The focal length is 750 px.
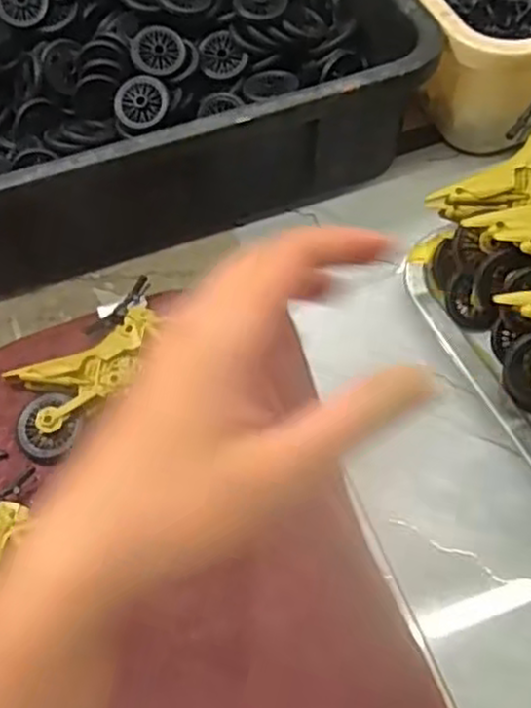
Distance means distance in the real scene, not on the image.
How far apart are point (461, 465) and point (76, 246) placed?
25.6 centimetres

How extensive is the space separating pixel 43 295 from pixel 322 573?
0.241m

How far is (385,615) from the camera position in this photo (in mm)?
357

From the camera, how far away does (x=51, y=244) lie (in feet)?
1.451

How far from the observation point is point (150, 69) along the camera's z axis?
490 millimetres

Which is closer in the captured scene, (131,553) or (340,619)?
(131,553)

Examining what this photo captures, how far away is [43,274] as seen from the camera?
0.464 m

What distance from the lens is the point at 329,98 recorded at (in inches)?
16.17

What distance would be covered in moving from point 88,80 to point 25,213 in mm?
140

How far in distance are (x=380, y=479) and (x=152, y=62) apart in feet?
1.015

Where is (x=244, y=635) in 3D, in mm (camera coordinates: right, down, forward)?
(-11, 131, 358)

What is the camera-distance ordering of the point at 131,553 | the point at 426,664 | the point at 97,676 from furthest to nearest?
1. the point at 426,664
2. the point at 97,676
3. the point at 131,553

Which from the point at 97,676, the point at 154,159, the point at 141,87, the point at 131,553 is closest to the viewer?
the point at 131,553

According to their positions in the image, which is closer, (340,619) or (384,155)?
(340,619)

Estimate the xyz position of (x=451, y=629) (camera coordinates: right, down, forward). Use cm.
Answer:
(8.9, 13.3, 37.7)

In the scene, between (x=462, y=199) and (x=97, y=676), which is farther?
(x=462, y=199)

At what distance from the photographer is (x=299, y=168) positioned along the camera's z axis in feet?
1.500

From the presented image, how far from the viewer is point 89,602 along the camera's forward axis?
0.200 meters

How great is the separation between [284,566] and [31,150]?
29.9 cm

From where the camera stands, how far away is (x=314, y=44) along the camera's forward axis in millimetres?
502

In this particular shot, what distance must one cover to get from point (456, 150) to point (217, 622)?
0.342 meters

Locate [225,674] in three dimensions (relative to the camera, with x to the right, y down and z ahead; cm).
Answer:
(-1.9, 14.5, 34.9)

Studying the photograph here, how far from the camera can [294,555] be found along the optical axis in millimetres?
374
